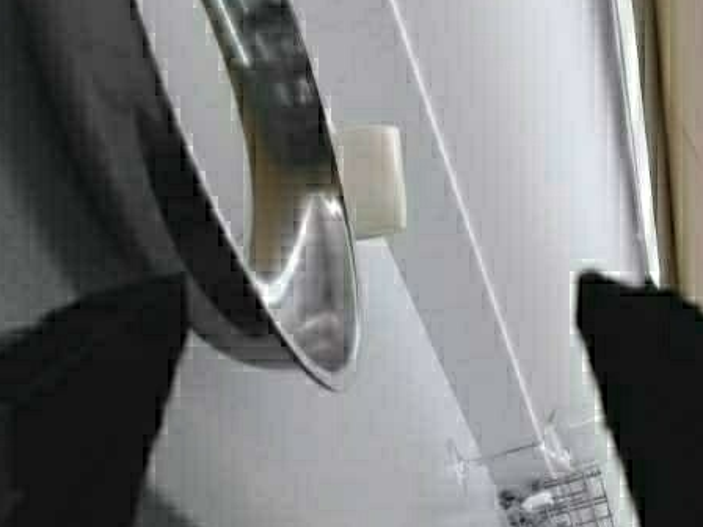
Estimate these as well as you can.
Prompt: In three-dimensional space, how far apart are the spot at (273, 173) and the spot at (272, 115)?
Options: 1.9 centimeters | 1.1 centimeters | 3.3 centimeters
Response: 3.3 centimeters

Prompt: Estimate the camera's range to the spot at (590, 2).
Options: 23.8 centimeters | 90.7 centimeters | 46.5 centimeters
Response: 90.7 centimeters

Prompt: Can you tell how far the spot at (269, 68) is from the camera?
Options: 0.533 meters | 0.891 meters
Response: 0.533 meters

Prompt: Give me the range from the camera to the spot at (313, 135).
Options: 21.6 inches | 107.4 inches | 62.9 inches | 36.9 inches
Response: 21.6 inches

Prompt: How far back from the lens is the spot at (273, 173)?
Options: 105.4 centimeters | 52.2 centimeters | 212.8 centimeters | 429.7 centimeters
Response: 52.2 centimeters

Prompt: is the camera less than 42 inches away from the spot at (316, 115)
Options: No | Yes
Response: Yes

